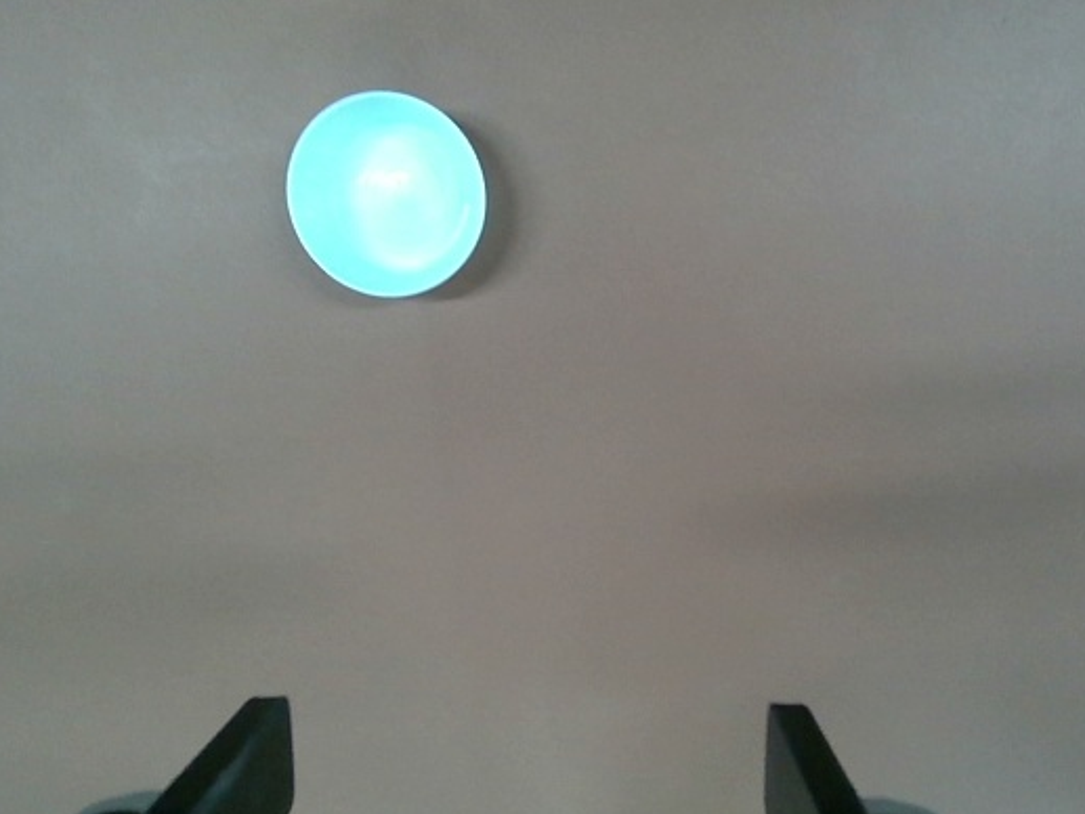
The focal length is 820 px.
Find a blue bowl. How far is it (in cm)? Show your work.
Pixel: (387, 191)
Opposite edges: (386, 93), (386, 296)
Span in pixels = 296 - 93 = 203 px
Real span ≈ 12.2 cm
Distance = focal length × real span / span in pixels = 820 × 12.2 / 203 = 49.3 cm
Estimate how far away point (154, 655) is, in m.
0.611
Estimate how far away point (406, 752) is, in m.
0.631
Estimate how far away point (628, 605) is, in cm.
60.1
